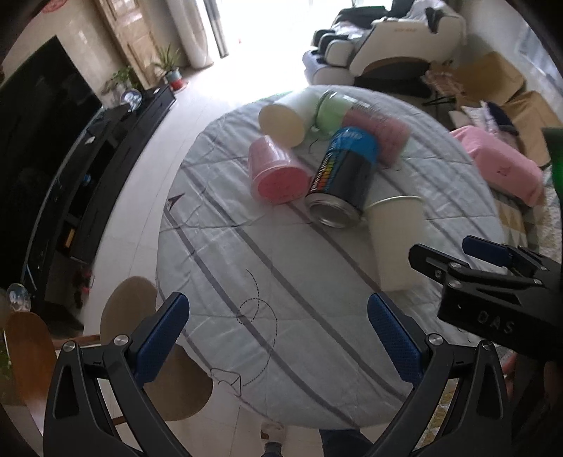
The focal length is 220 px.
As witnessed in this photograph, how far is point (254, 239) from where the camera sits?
25.1 cm

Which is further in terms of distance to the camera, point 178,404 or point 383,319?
point 178,404

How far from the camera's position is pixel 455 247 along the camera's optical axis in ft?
0.714

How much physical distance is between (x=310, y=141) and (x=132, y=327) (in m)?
0.669

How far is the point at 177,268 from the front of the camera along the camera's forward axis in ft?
0.803

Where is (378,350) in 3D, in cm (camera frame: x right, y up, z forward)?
(11.0, -12.8, 18.9)

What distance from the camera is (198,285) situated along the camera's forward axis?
234mm

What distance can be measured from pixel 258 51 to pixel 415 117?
248.3 cm

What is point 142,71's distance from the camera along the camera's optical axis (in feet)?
4.197

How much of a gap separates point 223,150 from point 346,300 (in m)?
0.270

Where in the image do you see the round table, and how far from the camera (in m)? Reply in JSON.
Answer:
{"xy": [246, 281], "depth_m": 0.233}

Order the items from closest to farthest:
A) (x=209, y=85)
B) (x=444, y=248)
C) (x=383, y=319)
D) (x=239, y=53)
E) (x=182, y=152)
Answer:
(x=383, y=319)
(x=444, y=248)
(x=182, y=152)
(x=209, y=85)
(x=239, y=53)

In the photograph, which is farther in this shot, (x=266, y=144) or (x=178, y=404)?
(x=178, y=404)

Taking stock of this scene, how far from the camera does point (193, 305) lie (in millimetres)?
226

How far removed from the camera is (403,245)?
0.593 ft

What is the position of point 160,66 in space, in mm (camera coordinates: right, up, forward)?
(-1141, 1629, 1438)

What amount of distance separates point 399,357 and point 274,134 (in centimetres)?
29.0

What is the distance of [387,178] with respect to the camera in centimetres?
26.8
